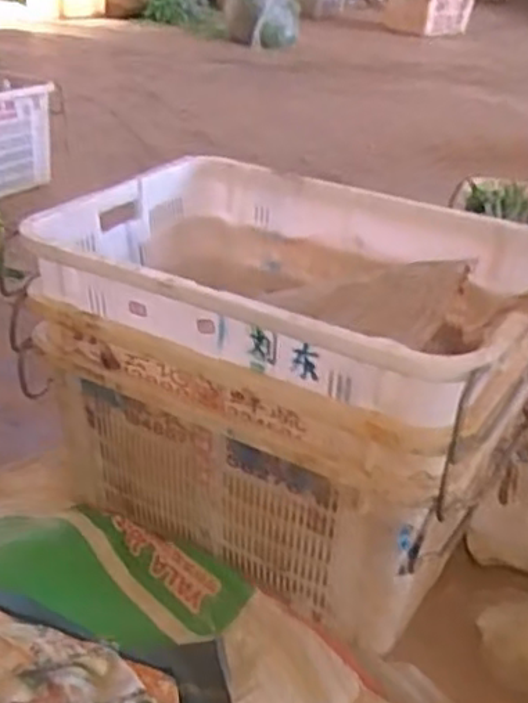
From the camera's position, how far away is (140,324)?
41.37 inches

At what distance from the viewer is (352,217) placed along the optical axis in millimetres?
1340

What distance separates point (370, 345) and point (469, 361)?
104 millimetres

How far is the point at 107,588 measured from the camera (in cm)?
117.9

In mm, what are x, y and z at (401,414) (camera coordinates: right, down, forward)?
(153, 73, 892)

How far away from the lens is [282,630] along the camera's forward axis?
1113 mm

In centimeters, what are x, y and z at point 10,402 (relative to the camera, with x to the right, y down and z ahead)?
(-56.2, 11.4, 170.9)

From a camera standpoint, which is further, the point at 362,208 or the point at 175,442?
the point at 362,208

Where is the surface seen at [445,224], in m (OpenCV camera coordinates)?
(0.279, -0.192, 1.270)

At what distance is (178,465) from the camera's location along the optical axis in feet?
3.760

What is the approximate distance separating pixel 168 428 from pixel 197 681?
1.153 ft

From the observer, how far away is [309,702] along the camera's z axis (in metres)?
1.026

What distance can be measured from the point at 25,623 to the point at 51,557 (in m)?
0.209

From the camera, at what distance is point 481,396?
951mm

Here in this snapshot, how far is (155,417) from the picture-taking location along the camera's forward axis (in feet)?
3.638

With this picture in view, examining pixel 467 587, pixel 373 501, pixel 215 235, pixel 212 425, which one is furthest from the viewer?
pixel 215 235

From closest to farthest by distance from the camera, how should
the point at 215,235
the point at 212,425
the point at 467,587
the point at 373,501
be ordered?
the point at 373,501
the point at 212,425
the point at 467,587
the point at 215,235

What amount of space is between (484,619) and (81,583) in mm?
614

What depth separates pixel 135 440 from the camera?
1.171m

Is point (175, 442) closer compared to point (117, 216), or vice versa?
point (175, 442)

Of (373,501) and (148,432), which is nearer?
(373,501)

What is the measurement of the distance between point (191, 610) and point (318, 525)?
0.865 feet

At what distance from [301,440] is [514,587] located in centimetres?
48.9
